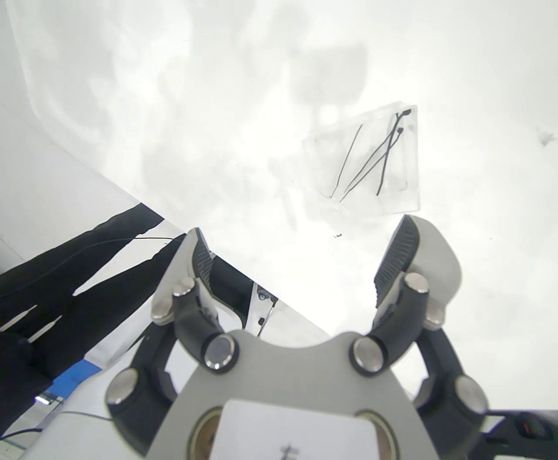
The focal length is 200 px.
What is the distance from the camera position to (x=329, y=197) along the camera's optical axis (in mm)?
241

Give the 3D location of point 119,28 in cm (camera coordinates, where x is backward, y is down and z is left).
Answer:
(-19.8, -19.2, 18.1)

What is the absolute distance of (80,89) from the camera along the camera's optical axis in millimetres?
247

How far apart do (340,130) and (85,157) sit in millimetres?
397

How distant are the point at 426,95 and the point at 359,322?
1.177ft

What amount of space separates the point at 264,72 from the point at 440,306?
22.5 cm

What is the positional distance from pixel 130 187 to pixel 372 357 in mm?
408

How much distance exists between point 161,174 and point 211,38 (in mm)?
191

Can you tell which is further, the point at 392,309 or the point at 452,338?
the point at 452,338

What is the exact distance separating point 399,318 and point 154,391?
0.274 ft

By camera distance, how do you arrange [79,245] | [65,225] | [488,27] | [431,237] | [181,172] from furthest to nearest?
[65,225] → [79,245] → [181,172] → [488,27] → [431,237]

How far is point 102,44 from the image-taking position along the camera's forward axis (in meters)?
0.211

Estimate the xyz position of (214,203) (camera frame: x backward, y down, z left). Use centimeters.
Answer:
(-29.4, -1.8, 12.3)

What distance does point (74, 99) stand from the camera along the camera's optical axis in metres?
0.257

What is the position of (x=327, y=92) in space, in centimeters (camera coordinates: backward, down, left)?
(-18.4, -11.7, -3.0)

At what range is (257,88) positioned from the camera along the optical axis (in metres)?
0.197

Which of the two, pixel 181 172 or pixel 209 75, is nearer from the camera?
pixel 209 75

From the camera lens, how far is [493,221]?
20.6 centimetres

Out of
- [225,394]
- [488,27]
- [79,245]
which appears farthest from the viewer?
[79,245]

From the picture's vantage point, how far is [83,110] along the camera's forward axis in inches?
10.36

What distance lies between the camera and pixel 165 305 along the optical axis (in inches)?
3.08

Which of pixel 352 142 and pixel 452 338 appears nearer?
pixel 352 142

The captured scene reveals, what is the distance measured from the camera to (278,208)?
270 millimetres
